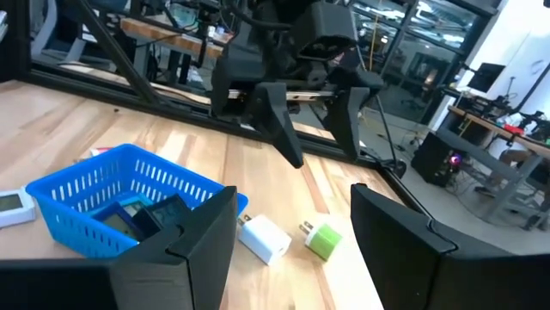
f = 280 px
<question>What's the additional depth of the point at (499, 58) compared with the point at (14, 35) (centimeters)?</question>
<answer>331.2 cm</answer>
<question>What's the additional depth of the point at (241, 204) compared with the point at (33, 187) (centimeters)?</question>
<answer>6.7 cm</answer>
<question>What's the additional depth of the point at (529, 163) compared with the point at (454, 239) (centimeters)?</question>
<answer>243.2 cm</answer>
